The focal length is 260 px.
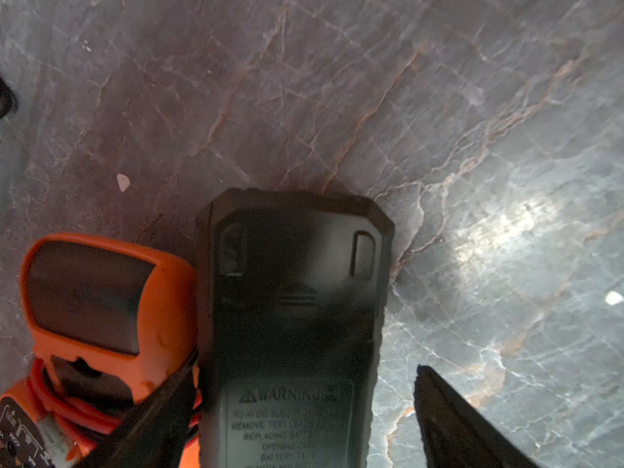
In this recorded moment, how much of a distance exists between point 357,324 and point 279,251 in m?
0.04

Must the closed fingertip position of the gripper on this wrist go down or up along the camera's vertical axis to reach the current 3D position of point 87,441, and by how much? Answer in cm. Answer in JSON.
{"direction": "down", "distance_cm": 3.7}

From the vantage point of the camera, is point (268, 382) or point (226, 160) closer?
point (268, 382)

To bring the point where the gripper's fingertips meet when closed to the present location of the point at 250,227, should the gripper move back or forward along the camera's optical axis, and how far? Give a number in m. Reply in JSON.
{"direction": "back", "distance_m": 0.018}

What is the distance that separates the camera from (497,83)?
0.292 feet

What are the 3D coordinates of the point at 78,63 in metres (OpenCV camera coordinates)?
(-0.113, -0.077, 0.122)

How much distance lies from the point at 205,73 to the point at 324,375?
12.2cm

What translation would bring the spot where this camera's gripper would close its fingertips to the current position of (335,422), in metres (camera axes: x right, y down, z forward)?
(0.012, 0.014, 0.000)

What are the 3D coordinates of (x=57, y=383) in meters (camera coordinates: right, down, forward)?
(-0.117, 0.064, 0.116)

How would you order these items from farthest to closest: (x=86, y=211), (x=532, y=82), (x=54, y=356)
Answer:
1. (x=86, y=211)
2. (x=54, y=356)
3. (x=532, y=82)

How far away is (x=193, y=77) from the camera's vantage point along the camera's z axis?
11.2cm

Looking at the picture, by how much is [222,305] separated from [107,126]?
0.11 m

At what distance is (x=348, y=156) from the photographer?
106 millimetres

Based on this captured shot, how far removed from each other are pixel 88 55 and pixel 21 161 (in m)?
0.08

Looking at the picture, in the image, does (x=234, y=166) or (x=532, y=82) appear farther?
(x=234, y=166)

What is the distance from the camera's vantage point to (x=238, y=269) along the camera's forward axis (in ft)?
0.26

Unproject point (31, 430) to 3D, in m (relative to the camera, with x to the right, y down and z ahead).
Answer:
(-0.186, 0.122, 0.167)

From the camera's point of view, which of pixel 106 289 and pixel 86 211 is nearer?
pixel 106 289

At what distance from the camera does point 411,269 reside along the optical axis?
112mm

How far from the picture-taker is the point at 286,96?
105 millimetres

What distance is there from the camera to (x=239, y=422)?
9.1 centimetres

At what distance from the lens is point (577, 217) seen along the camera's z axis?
9.4cm

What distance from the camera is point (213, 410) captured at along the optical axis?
8.9cm

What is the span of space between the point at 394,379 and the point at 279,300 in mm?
80

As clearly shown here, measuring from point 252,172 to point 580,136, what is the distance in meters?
0.12

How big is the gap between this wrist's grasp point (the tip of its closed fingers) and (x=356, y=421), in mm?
25

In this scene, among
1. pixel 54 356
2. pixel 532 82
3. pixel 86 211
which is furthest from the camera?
pixel 86 211
